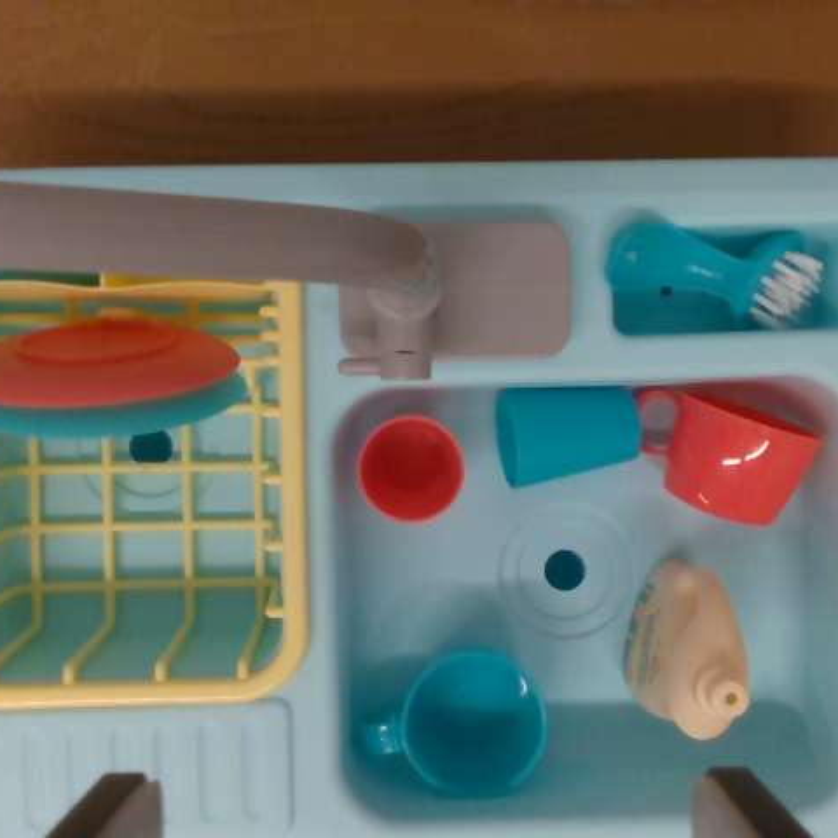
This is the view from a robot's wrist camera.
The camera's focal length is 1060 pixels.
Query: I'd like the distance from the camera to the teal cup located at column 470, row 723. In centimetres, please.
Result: Around 45.8 cm.
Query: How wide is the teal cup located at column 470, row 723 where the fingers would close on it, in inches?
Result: Around 2.3 in, I'd say.
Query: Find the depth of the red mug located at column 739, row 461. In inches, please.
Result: Around 16.3 in.
